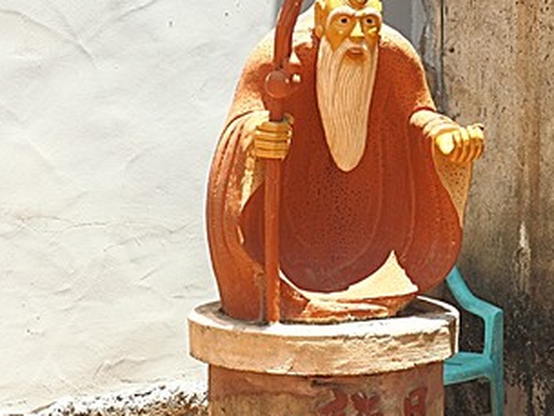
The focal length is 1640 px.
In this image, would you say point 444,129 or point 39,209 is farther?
point 39,209

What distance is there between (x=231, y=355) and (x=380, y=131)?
2.90 feet

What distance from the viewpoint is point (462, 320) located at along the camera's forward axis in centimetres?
733

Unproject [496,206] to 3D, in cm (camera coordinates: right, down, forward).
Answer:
(96, -1, 714)

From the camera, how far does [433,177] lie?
502cm

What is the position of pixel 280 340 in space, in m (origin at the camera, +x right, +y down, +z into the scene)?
(0.01, 0.37, 4.61)

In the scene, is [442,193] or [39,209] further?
[39,209]

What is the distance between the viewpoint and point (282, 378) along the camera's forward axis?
4.68 m

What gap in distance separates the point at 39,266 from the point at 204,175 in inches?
33.9

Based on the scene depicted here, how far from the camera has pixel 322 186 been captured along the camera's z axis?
5.08m

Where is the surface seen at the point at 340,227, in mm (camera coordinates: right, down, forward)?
(199, 62, 5107)

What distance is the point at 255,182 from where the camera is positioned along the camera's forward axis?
4771mm

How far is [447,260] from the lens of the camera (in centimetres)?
503

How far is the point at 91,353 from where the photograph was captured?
700cm

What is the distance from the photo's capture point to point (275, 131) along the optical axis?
4692 millimetres

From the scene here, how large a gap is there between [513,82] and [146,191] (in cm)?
165

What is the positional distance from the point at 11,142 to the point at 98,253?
63 cm

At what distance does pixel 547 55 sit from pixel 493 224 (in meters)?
0.81

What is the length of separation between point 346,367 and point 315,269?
462 mm

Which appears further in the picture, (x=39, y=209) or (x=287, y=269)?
(x=39, y=209)

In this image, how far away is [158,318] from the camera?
717 centimetres
